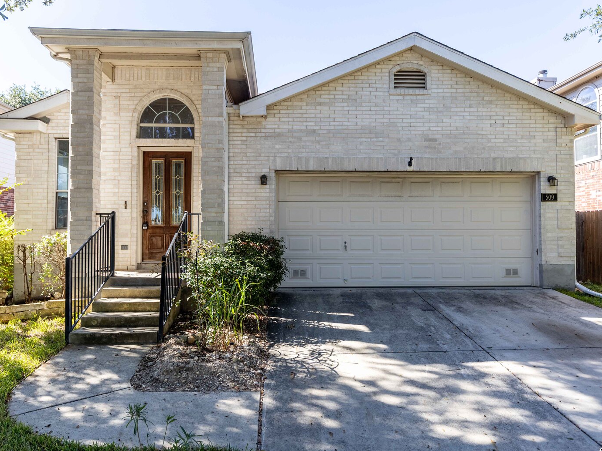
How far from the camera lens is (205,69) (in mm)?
6350

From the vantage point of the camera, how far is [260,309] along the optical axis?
5.45 metres

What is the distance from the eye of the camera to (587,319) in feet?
19.7

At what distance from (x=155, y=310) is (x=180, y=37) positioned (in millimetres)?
4462

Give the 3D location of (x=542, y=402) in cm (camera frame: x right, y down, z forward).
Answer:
(225, 166, 349)

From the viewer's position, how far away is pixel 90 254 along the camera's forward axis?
5522 mm

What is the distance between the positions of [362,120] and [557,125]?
413 centimetres

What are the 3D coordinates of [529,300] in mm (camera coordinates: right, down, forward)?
(4280, 1412, 7007)

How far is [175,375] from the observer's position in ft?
12.8

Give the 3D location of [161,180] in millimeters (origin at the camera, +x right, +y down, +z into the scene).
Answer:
(-2916, -931, 7621)

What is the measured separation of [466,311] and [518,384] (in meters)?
2.52

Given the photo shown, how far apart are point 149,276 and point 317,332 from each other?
2858 mm

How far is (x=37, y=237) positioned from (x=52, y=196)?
2.95ft

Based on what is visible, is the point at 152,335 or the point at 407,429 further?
the point at 152,335

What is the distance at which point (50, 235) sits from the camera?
7424mm

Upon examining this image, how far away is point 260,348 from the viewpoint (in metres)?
4.63

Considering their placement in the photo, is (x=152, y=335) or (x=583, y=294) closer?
(x=152, y=335)

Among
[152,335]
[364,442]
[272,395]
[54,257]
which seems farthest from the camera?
[54,257]

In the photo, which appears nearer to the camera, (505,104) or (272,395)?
(272,395)

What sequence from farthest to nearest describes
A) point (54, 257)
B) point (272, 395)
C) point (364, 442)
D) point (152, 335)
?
point (54, 257) > point (152, 335) > point (272, 395) > point (364, 442)

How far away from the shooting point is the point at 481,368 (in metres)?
4.18

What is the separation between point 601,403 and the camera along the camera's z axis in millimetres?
3478

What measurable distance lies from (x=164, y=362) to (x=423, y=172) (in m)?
6.07
